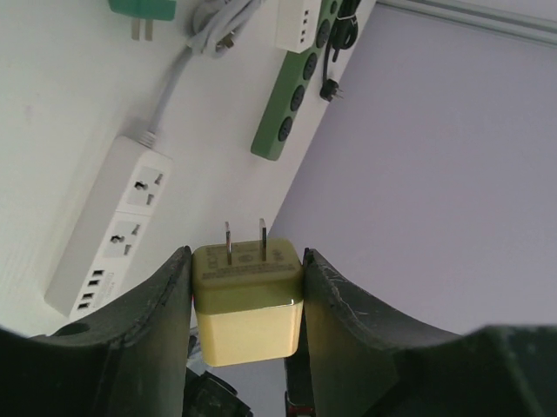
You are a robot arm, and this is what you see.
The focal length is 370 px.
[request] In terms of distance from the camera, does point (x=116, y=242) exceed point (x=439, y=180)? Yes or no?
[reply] no
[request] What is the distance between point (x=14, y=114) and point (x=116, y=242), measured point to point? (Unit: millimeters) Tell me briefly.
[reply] Somewhere around 127 millimeters.
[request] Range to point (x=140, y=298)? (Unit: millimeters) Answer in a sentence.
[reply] That's 90 millimeters.
